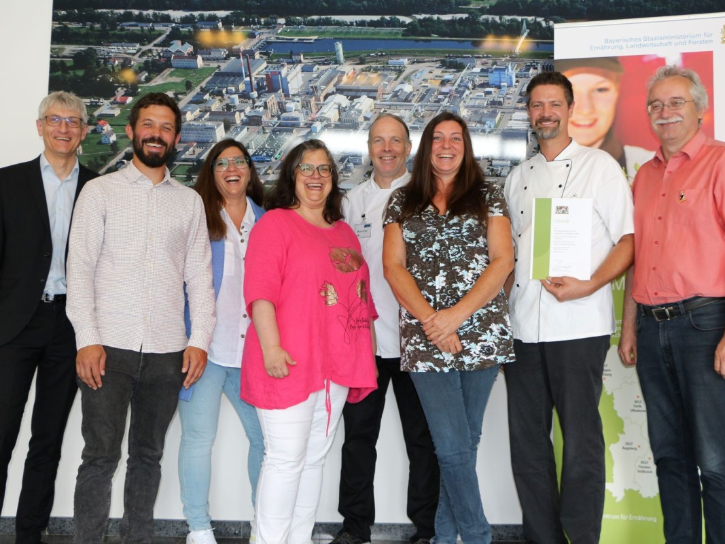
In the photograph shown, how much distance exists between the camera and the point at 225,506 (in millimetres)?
3237

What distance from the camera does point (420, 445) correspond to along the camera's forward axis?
285 centimetres

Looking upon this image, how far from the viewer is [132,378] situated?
2.30 meters

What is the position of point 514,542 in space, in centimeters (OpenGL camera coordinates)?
(77, -137, -308)

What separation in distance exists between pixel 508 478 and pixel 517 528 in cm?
26

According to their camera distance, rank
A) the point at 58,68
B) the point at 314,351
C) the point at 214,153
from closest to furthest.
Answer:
1. the point at 314,351
2. the point at 214,153
3. the point at 58,68

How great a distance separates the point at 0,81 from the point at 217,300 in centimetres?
195

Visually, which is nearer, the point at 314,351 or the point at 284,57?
the point at 314,351

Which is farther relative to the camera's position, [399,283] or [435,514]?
[435,514]

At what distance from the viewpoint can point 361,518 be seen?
2901mm

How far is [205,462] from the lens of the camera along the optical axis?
2719mm

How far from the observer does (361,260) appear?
8.00 ft

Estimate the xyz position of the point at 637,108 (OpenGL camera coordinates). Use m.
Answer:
(1.34, 0.80, -2.95)

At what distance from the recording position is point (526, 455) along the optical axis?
2502 mm

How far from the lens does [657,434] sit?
2318 mm

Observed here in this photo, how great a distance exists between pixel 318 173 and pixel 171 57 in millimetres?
1673

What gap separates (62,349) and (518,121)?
8.24ft

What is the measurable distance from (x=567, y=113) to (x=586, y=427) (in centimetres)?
128

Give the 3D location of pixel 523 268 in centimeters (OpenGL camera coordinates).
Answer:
(66, 2, -248)

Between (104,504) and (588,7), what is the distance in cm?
334

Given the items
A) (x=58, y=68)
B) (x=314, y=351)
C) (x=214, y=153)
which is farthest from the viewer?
(x=58, y=68)

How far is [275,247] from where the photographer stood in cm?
225

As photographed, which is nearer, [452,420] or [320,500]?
[452,420]
